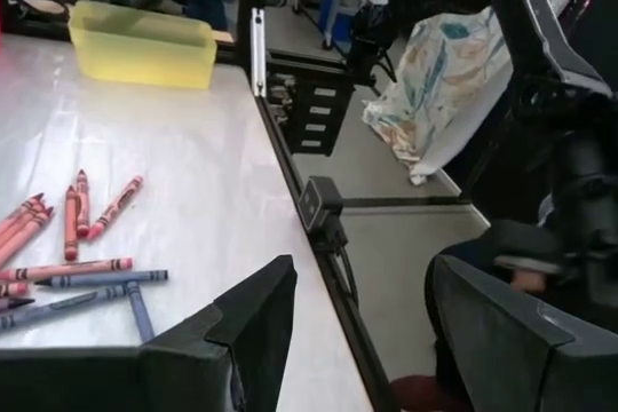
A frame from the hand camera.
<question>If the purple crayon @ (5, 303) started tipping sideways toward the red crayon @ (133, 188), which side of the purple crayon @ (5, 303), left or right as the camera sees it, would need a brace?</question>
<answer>right</answer>
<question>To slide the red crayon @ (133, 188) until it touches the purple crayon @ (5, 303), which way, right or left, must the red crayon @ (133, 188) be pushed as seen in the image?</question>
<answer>left</answer>
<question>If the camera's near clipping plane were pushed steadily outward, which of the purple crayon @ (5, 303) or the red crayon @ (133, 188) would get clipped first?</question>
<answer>the purple crayon</answer>
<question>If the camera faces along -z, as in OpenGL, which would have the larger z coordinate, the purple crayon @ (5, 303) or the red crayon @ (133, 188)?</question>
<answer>the purple crayon</answer>
